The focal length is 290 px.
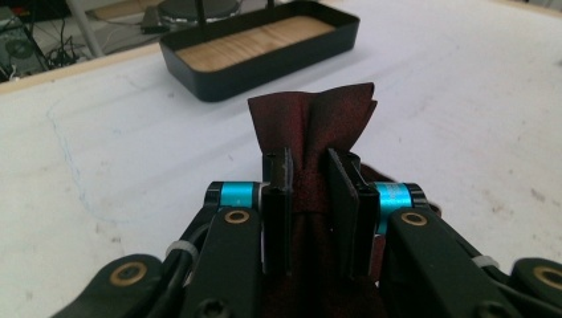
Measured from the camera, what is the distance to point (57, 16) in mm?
2036

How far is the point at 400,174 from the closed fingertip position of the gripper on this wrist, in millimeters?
107

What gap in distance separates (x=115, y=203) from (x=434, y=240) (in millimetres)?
176

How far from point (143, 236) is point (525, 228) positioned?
0.22 metres

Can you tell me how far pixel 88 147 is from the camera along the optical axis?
0.688 feet

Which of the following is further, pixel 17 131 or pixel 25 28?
pixel 25 28

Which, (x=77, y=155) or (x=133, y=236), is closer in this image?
(x=133, y=236)

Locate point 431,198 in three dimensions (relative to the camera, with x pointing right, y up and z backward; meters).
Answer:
(0.094, -0.024, -0.180)

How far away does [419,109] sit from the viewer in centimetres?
24.7

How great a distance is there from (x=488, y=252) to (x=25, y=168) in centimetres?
29.2

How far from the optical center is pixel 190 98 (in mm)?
256

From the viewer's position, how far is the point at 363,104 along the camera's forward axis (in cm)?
10.0

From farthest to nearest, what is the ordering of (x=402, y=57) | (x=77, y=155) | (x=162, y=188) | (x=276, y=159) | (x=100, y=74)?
(x=402, y=57), (x=100, y=74), (x=77, y=155), (x=162, y=188), (x=276, y=159)

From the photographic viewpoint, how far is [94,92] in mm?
262

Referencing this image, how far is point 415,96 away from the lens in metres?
0.26

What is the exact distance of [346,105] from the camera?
10.0 centimetres

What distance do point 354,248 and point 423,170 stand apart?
14.4cm

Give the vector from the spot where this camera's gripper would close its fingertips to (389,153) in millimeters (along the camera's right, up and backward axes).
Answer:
(69, 12, -95)

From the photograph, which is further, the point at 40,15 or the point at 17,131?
the point at 40,15

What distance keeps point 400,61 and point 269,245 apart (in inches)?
11.65

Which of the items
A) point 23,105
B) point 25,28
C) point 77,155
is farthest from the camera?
point 25,28

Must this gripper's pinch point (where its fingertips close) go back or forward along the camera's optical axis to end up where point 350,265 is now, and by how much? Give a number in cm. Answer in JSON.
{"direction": "back", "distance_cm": 3.5}

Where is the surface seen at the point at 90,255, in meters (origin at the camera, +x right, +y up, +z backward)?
(-0.101, -0.051, -0.151)

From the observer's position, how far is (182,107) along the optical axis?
24.5 cm

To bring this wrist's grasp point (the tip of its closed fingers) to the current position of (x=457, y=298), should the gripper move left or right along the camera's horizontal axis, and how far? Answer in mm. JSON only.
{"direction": "right", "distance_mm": 18}

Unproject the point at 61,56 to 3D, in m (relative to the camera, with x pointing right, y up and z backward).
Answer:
(-1.200, 0.563, -1.559)

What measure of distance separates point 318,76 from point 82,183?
0.22m
